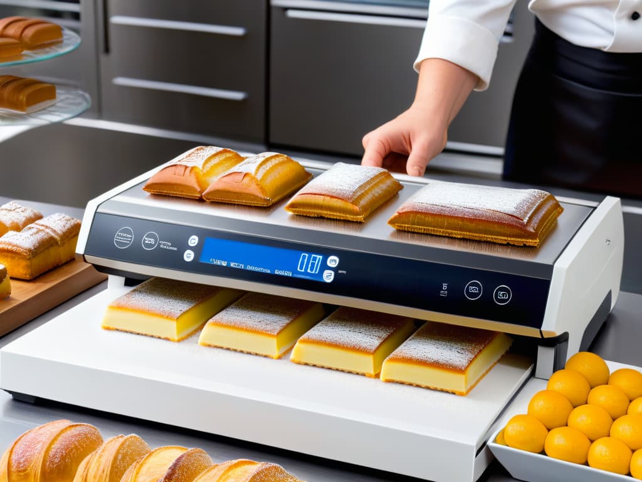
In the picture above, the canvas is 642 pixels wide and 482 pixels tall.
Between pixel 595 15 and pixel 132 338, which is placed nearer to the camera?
pixel 132 338

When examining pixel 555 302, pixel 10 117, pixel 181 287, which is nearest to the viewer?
pixel 555 302

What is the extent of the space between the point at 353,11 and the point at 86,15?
1171 mm

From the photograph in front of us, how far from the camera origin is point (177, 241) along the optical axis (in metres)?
0.95

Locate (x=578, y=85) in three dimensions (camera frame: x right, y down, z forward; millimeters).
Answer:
(507, -306, 1656)

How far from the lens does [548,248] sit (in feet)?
2.86

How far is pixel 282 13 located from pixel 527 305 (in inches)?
101

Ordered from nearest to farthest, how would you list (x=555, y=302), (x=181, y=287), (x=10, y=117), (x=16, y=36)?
(x=555, y=302) < (x=181, y=287) < (x=10, y=117) < (x=16, y=36)

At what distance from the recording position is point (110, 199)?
39.9 inches

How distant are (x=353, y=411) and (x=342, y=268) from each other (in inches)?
6.3

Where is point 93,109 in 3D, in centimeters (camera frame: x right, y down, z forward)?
(-99, -57, 367)

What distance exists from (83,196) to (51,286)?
8.28ft

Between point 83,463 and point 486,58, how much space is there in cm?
111

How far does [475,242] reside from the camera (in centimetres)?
89

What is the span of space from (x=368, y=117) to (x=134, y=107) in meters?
1.04

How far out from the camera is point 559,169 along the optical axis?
178 centimetres

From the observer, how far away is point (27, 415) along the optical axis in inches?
35.3

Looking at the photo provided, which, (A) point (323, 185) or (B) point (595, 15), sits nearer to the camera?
(A) point (323, 185)

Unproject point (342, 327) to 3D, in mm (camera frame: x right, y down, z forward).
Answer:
(23, 94, 917)

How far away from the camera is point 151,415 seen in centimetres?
86

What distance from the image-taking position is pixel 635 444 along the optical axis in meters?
0.73

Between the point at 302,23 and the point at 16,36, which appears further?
the point at 302,23

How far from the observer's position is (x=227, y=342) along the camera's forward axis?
92 centimetres
